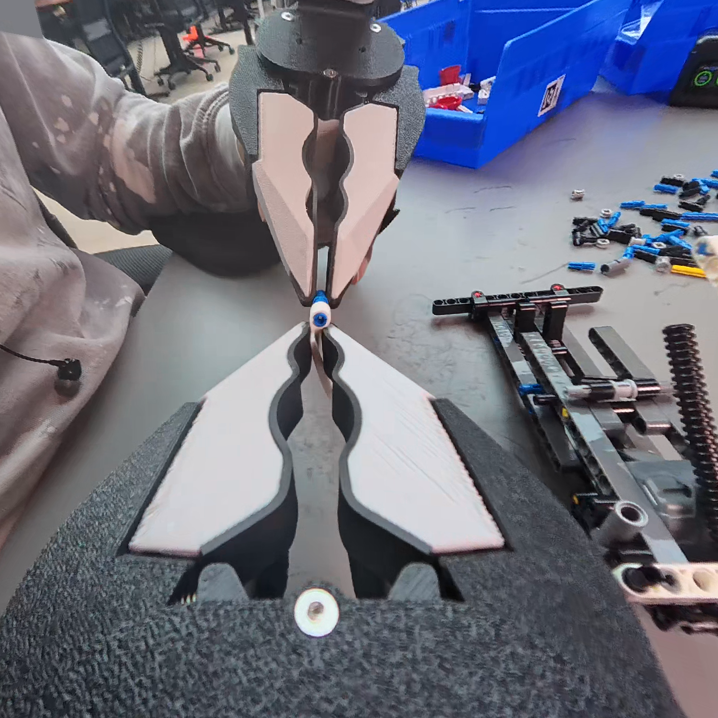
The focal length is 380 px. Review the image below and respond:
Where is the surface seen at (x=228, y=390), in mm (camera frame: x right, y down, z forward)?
(-35, 8, 96)

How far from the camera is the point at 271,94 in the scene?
0.172 metres

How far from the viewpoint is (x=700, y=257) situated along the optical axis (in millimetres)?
137

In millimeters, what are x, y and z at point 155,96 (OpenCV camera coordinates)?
(-2003, -2541, 3579)

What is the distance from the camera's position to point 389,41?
0.194 meters

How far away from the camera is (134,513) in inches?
2.53

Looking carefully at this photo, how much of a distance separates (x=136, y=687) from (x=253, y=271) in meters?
0.309

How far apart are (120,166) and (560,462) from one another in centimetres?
39.0

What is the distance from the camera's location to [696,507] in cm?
12.4

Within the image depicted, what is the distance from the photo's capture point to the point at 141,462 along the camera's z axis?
0.243 ft

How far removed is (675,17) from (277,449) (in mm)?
625

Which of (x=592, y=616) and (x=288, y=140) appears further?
(x=288, y=140)

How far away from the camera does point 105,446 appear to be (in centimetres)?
21.1

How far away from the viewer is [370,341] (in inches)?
10.12

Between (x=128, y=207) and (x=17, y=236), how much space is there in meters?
0.143

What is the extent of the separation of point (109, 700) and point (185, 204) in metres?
0.376

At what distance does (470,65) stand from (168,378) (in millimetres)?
649

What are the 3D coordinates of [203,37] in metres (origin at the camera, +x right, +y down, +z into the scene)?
(-1.730, -3.491, 4.080)

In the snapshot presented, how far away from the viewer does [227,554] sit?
0.202ft
